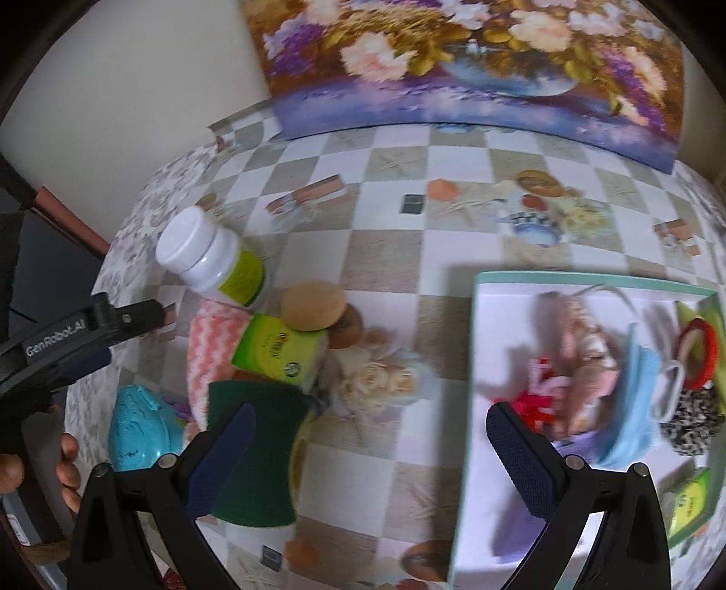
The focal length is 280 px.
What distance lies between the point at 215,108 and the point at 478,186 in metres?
0.515

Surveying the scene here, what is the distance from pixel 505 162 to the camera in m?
0.231

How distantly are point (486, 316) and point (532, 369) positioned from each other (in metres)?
0.051

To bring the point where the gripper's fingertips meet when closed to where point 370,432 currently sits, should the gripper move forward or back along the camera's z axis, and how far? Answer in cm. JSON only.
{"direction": "forward", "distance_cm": 5.3}

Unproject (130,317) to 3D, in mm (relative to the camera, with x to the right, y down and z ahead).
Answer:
(-128, -1, 111)

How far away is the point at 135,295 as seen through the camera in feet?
1.031

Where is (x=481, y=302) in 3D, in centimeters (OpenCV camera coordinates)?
(8.2, -1.2, 18.8)

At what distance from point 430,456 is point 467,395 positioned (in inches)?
1.89

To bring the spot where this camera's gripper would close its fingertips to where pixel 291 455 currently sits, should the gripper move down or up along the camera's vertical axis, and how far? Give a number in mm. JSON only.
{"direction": "down", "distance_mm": 48}

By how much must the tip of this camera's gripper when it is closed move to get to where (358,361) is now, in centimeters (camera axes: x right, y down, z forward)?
(-0.7, -0.6, 7.2)

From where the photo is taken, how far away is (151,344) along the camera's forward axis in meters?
0.268

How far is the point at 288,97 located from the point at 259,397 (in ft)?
1.198

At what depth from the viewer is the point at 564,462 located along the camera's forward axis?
0.199 feet

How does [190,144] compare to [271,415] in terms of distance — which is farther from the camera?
[190,144]

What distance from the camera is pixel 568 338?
14.3cm

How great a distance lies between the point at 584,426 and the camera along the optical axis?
0.120 metres

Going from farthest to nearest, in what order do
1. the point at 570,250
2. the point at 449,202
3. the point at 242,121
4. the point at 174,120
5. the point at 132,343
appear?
1. the point at 174,120
2. the point at 242,121
3. the point at 132,343
4. the point at 449,202
5. the point at 570,250

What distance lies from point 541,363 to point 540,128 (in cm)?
29.1

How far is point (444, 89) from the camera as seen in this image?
0.233 metres

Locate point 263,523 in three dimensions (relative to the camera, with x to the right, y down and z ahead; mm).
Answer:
(-59, 115, 119)

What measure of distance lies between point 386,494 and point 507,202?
0.847 feet

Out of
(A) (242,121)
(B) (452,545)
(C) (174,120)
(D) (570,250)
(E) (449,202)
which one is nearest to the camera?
(B) (452,545)

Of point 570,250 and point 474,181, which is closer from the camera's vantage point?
point 570,250

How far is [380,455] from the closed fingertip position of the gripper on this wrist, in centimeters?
7.3

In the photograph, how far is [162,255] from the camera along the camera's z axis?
0.154 m

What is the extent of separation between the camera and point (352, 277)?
0.744 ft

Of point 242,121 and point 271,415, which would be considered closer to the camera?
point 271,415
